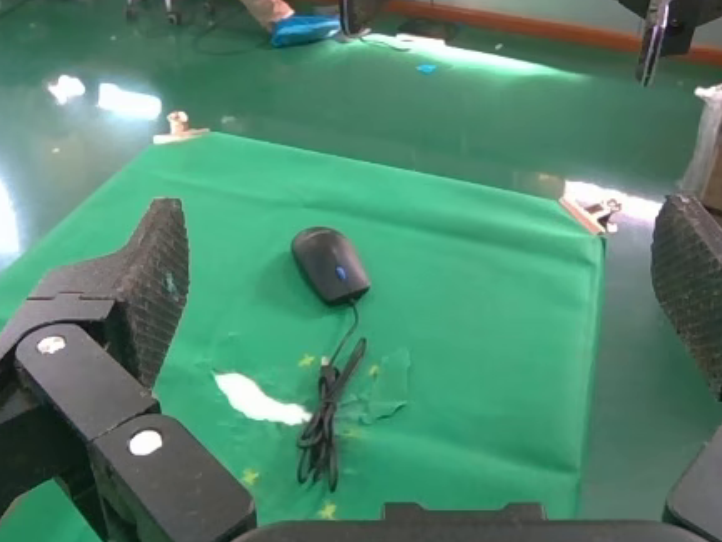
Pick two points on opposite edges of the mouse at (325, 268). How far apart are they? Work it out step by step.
True span ≈ 5.5 cm
Endpoints: (307, 278), (356, 253)
Apparent span = √((356 − 307)² + (278 − 253)²) = 55 px
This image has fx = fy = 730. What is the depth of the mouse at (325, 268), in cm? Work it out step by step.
Depth = focal length × true span / apparent span = 730 × 5.5 / 55 = 73.0 cm
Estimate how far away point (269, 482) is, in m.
0.552
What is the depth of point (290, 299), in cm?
71.7
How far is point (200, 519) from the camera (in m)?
0.075
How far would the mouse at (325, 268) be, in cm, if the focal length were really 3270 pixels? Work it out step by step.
Depth = focal length × true span / apparent span = 3270 × 5.5 / 55 = 327.0 cm
